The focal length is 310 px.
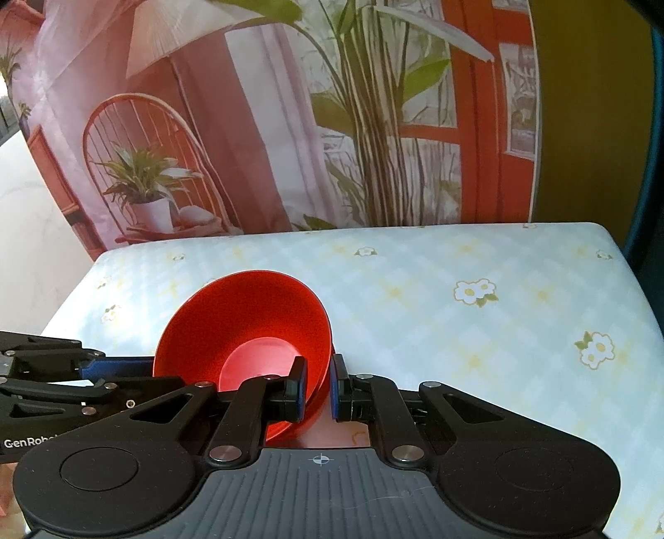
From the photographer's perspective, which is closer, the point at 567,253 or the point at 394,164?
the point at 567,253

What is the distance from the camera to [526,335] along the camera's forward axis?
22.8 cm

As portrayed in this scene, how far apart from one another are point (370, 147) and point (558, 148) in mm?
262

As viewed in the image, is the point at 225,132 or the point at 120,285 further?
the point at 120,285

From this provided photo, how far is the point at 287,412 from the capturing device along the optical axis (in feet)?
0.309

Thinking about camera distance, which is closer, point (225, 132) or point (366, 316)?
point (366, 316)

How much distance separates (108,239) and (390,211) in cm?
80.6

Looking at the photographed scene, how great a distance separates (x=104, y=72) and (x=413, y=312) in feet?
2.206

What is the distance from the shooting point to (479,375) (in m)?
0.219

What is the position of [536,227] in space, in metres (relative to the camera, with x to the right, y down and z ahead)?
(0.288, -0.083, 0.330)

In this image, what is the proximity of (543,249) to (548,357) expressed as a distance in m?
0.157

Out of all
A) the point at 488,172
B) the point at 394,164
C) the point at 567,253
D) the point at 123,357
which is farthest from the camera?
the point at 394,164

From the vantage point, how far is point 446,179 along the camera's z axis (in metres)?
0.370

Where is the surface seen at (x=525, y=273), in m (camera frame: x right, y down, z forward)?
(0.221, -0.018, 0.279)

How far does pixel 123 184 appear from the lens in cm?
58.6

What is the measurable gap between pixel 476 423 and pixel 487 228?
35.8 centimetres

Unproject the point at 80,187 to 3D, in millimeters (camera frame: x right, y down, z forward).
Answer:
(-658, -287, 639)

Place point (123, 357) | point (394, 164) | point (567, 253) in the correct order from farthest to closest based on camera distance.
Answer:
point (394, 164), point (567, 253), point (123, 357)

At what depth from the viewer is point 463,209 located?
1.277 ft

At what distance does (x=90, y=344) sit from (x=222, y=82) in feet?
1.450

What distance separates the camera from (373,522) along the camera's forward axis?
0.039 meters

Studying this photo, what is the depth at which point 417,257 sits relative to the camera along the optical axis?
0.342 metres

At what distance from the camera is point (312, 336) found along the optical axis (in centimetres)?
18.4
